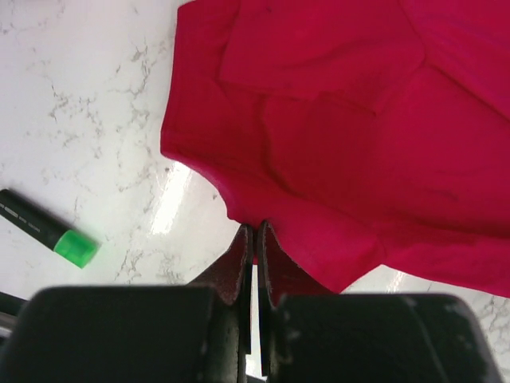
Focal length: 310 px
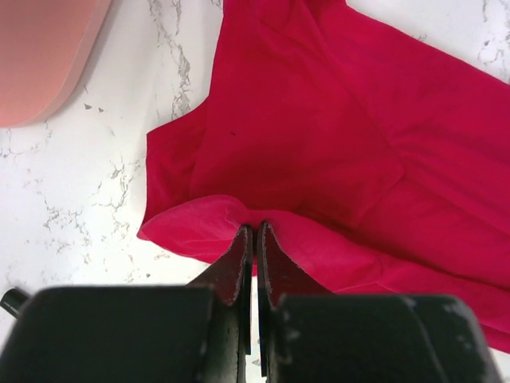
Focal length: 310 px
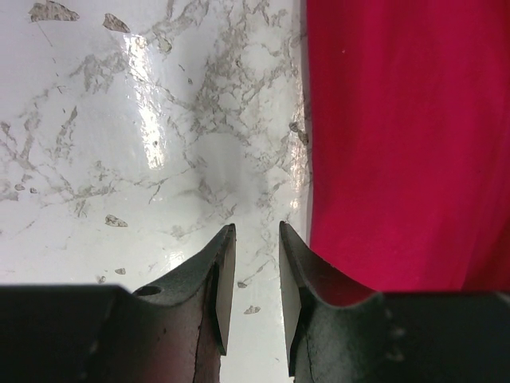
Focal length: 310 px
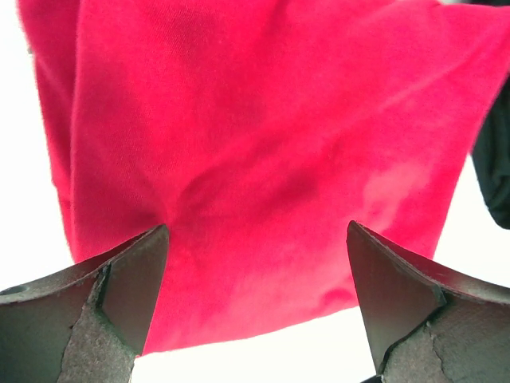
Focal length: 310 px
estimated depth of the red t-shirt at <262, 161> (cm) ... 15.1
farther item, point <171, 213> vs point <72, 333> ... point <171, 213>
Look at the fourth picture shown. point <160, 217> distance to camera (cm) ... 14.2
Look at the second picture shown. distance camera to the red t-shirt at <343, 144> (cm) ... 26.8
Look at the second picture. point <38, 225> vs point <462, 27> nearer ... point <462, 27>
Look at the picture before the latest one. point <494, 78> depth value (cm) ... 14.4
